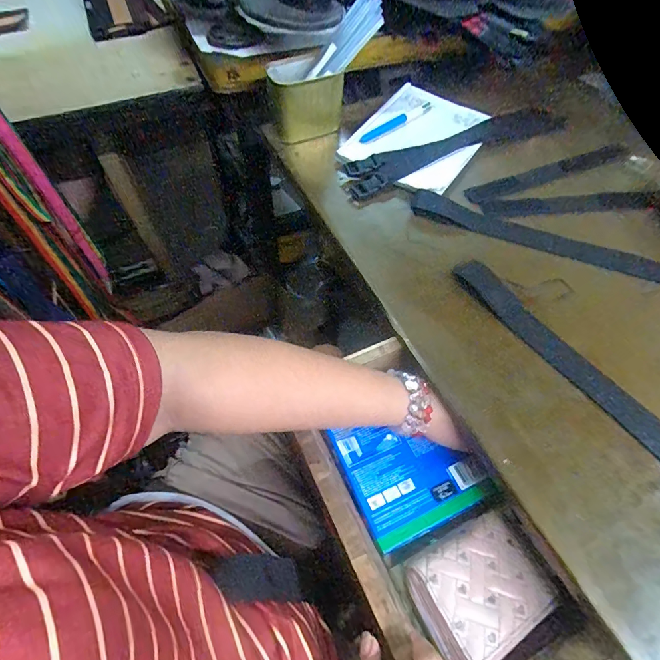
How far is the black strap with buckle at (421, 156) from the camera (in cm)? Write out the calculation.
Opposite edges: (345, 189), (561, 117)
Physical size ≈ 29.2 cm
Size in pixels = √((561 − 345)² + (189 − 117)²) = 228 px
Focal length ≈ 390 px
Depth = focal length × physical size / size in pixels = 390 × 29.2 / 228 = 49.9 cm
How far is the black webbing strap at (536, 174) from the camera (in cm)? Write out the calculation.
Opposite edges: (467, 199), (626, 150)
Physical size ≈ 21.2 cm
Size in pixels = √((626 − 467)² + (199 − 150)²) = 166 px
Depth = focal length × physical size / size in pixels = 390 × 21.2 / 166 = 49.8 cm
